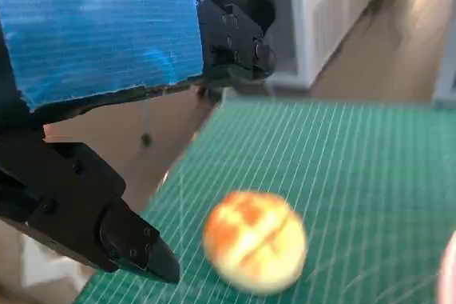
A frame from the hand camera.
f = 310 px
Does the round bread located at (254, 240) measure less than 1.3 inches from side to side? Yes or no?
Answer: no
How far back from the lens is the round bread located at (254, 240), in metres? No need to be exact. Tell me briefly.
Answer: The distance from the camera to the round bread located at (254, 240) is 0.22 metres.
